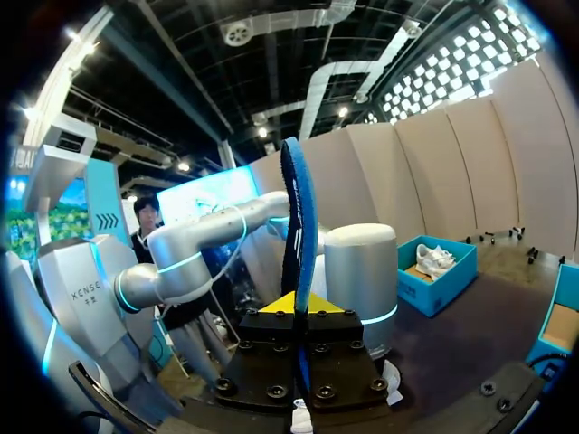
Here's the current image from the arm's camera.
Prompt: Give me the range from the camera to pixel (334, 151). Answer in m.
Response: approximately 1.916 meters

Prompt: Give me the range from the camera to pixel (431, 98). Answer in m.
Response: approximately 3.211 meters

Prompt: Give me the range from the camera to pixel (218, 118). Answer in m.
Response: approximately 4.453 meters

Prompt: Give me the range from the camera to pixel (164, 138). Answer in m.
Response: approximately 3.811 meters

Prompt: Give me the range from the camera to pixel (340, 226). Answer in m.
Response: approximately 2.045 meters

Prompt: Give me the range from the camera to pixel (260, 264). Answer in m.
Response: approximately 2.182 meters

